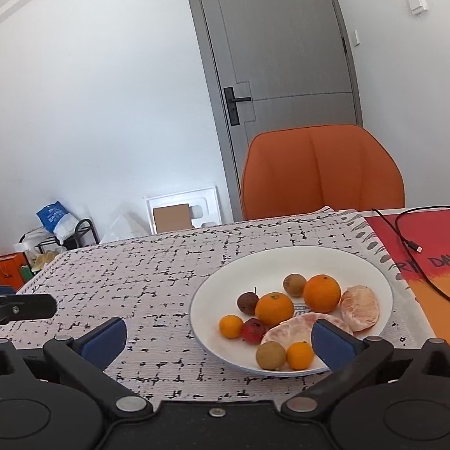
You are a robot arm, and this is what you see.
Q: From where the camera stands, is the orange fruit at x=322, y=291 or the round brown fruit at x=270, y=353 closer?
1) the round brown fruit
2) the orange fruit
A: 1
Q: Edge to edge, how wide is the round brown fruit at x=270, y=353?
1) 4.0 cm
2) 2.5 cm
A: 2
